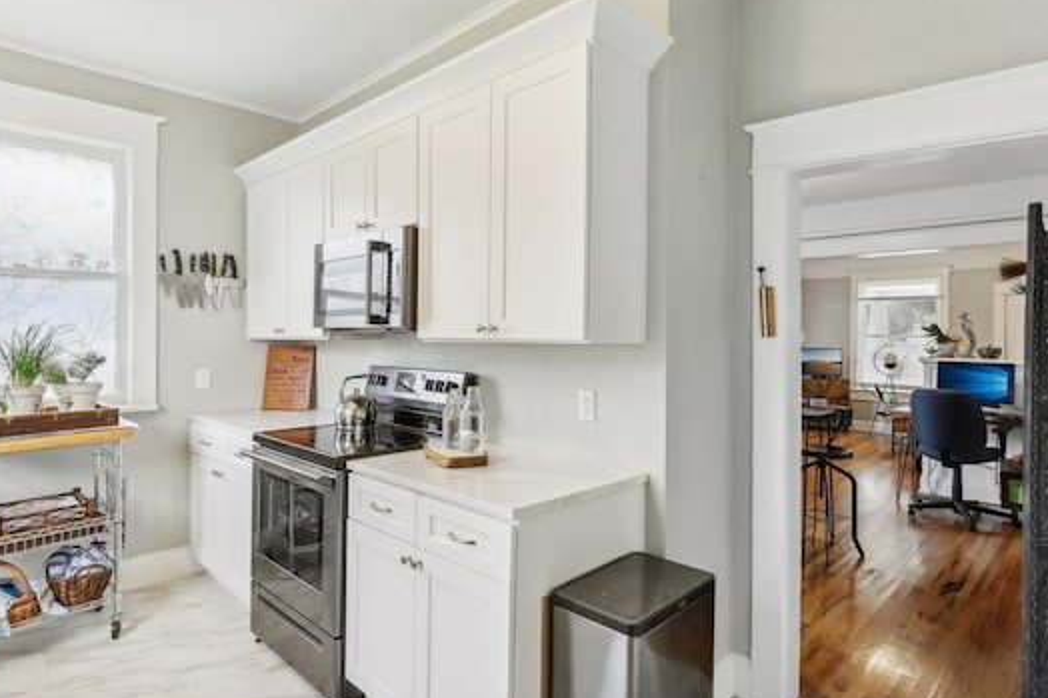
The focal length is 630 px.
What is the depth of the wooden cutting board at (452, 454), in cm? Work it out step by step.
Edge pixels: (423, 451), (488, 461)
Real size ≈ 23.9 cm
Size in pixels = √((488 - 423)² + (461 - 451)²) = 66 px
Depth = focal length × real size / size in pixels = 630 × 23.9 / 66 = 228.1 cm
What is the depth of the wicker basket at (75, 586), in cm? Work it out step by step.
Edge pixels: (48, 589), (112, 571)
Real size ≈ 30.1 cm
Size in pixels = √((112 - 48)² + (589 - 571)²) = 66 px
Depth = focal length × real size / size in pixels = 630 × 30.1 / 66 = 287.3 cm
